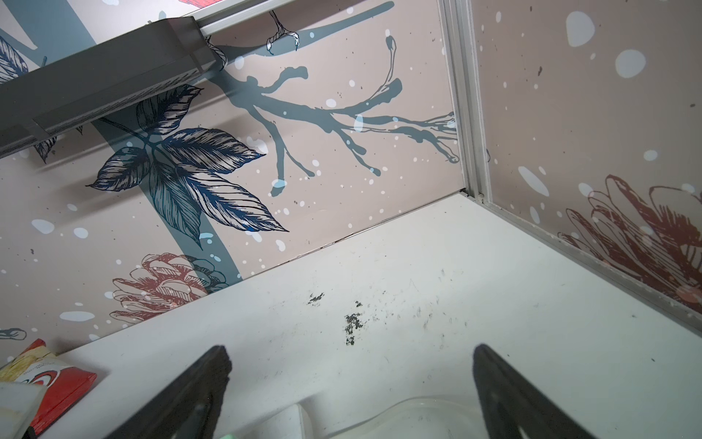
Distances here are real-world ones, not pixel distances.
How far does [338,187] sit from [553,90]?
0.38m

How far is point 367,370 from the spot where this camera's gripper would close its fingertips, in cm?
21.2

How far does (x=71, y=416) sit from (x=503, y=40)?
32.24 inches

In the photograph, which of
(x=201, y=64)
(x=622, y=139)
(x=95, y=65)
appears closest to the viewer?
(x=622, y=139)

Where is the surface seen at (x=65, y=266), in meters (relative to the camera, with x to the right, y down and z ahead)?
(-0.597, 0.099, 0.516)

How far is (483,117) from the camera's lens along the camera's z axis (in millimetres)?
472

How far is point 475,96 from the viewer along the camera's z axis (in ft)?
1.51

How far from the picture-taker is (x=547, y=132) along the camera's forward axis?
33.9 centimetres

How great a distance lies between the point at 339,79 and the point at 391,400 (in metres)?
0.47

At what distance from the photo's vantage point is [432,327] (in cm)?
28.9

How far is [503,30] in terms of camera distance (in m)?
0.35

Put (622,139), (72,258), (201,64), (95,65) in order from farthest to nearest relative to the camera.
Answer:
(72,258)
(201,64)
(95,65)
(622,139)

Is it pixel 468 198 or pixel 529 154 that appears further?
pixel 468 198

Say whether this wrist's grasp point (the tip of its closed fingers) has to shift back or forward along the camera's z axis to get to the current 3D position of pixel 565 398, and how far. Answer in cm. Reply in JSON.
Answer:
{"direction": "forward", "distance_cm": 10.3}

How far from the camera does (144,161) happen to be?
1.552 feet

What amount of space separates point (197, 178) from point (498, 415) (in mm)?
564

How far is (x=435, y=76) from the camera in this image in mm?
479

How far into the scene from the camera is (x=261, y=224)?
545 mm

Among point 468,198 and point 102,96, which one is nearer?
point 102,96

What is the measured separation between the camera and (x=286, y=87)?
46.1 cm

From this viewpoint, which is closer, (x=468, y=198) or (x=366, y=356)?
(x=366, y=356)

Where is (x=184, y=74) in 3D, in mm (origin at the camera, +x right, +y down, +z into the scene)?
(-212, -169, 314)

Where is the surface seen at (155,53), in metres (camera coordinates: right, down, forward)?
(-0.223, -0.174, 0.282)

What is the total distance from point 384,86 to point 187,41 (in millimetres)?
320

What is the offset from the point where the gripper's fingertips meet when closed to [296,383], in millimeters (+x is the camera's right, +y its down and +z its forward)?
(-62, 134, 194)

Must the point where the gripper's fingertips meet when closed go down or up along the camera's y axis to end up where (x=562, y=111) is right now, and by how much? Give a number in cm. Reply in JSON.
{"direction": "up", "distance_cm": 17.2}

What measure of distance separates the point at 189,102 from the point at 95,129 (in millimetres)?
172
